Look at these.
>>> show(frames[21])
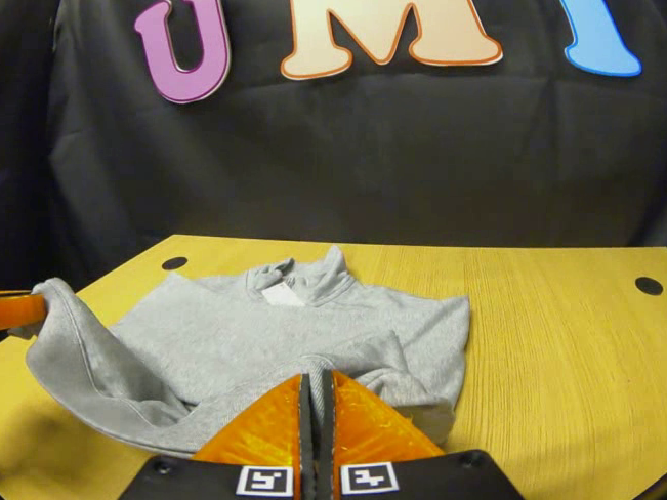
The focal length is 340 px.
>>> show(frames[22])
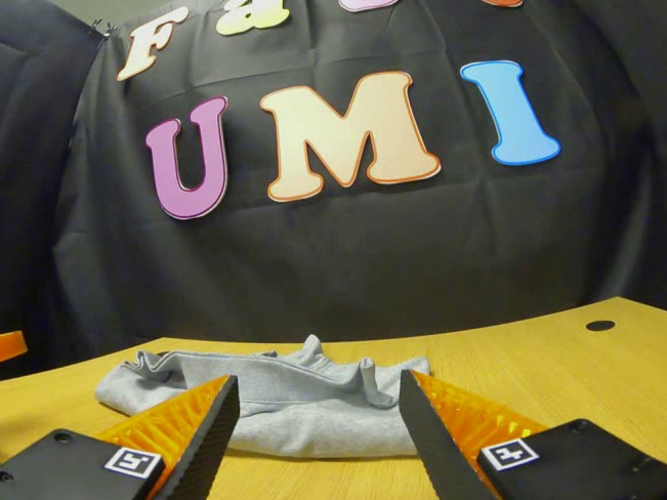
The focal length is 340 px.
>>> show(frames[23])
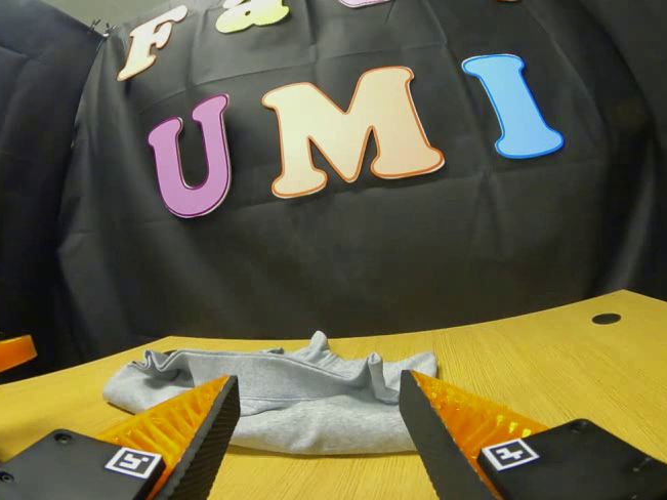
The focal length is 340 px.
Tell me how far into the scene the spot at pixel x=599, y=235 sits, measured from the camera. 55.4 cm.
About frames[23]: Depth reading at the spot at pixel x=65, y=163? 78.0 cm.
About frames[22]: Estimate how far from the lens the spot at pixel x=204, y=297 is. 76.2 cm.
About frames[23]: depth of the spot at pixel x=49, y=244 74.9 cm.
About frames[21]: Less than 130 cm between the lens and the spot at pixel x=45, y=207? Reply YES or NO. YES.
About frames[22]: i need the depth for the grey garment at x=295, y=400 35.5 cm.
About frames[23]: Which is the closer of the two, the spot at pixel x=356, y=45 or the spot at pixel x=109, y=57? The spot at pixel x=356, y=45.
